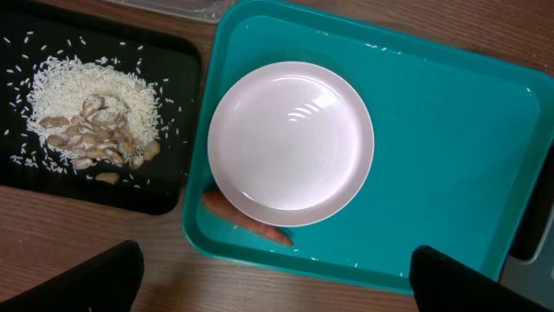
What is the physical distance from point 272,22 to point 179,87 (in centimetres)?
12.6

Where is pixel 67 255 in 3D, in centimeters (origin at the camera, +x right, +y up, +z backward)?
(-26.5, -12.3, -34.9)

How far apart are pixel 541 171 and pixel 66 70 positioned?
574 mm

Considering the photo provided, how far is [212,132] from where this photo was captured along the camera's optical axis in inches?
12.09

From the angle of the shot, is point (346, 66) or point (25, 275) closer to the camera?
point (346, 66)

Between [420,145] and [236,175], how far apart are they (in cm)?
22.7

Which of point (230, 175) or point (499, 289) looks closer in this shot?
point (499, 289)

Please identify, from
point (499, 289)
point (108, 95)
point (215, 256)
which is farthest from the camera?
point (215, 256)

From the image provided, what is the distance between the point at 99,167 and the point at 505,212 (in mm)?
509

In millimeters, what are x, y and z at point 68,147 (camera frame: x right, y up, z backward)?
(-238, 10, -318)

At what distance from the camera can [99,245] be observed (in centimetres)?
34.9

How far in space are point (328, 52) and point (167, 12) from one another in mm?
182

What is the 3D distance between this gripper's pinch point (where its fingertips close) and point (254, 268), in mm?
294

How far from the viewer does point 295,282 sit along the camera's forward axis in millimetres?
373

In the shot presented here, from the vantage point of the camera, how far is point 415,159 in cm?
34.7

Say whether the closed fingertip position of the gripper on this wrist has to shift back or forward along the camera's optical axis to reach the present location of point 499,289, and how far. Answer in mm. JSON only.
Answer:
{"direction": "back", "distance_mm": 31}

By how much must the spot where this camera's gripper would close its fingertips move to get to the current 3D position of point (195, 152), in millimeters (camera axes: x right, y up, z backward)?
(-92, 39, -222)

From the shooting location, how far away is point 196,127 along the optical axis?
331 millimetres

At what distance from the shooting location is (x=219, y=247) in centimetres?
35.3

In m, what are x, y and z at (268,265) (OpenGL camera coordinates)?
(-0.011, -0.137, -0.353)

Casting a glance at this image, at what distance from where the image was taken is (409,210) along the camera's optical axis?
359 mm

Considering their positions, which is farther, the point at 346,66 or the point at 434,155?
the point at 434,155

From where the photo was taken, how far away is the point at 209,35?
310 mm

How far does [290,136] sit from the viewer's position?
330 mm

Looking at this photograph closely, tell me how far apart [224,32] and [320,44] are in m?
0.11

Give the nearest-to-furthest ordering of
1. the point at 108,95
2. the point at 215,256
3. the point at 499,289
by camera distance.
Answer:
the point at 499,289
the point at 108,95
the point at 215,256

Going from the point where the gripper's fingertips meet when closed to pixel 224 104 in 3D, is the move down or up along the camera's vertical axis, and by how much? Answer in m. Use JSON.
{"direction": "up", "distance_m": 0.090}
